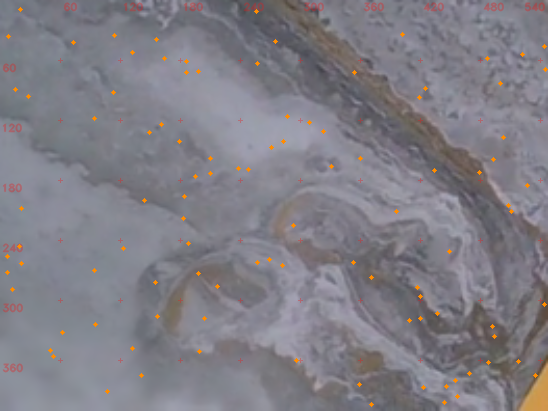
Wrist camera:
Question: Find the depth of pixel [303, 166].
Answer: 15.1 centimetres

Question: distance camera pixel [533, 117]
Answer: 17.3 centimetres

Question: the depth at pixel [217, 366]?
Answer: 15.1 centimetres

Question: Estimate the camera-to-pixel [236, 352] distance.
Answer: 15.2 centimetres

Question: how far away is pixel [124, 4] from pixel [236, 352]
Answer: 6.7 centimetres

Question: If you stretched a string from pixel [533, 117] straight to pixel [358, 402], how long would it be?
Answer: 7.6 centimetres

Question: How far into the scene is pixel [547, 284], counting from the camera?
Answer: 18.2 centimetres

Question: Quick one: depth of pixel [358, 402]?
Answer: 16.5 centimetres

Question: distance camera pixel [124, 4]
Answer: 13.4 centimetres

